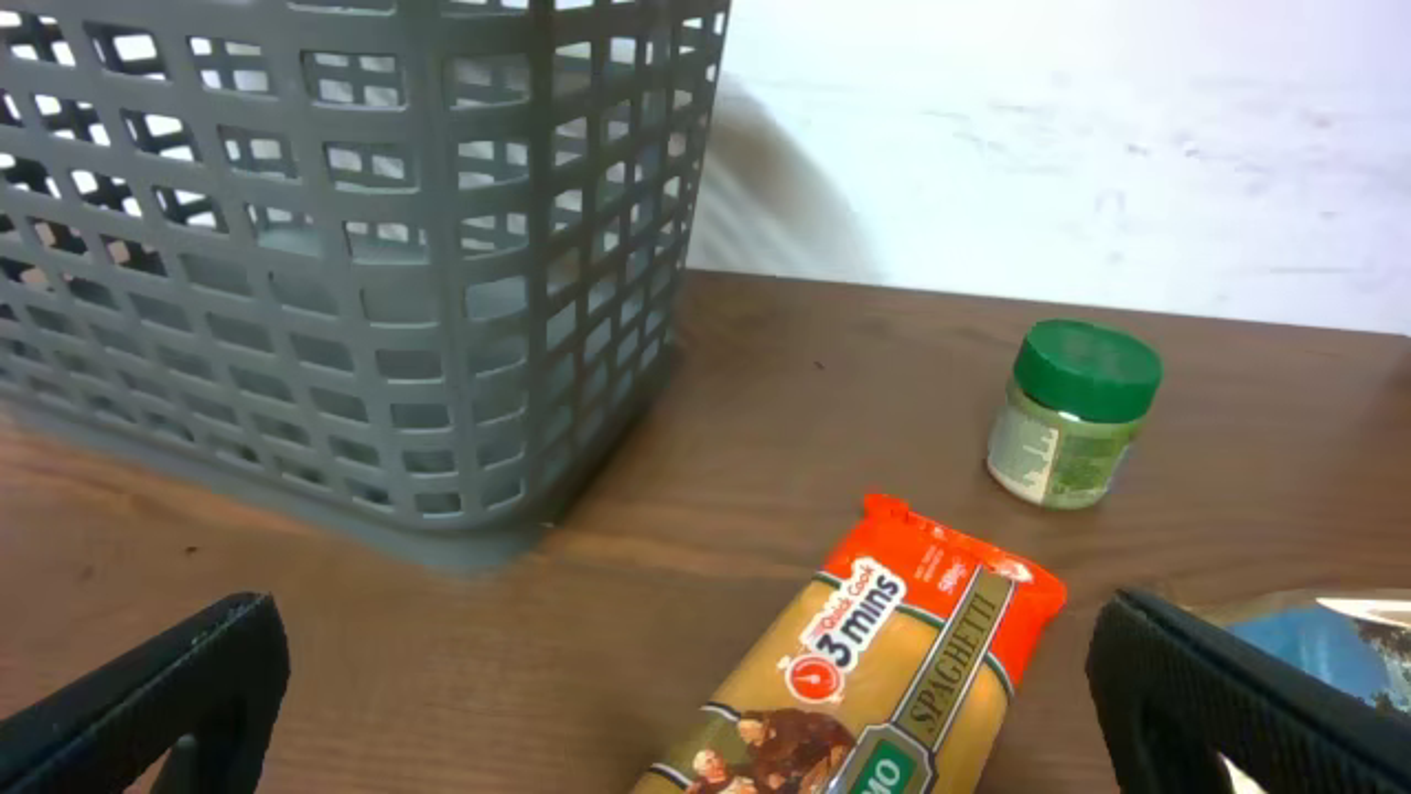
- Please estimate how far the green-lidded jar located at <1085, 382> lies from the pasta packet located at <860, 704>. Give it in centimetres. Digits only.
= 19.6
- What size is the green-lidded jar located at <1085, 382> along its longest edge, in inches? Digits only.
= 3.9
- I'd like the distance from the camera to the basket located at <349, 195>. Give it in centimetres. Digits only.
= 21.6
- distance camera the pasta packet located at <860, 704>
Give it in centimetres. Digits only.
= 24.4
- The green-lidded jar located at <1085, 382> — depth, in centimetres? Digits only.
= 34.0
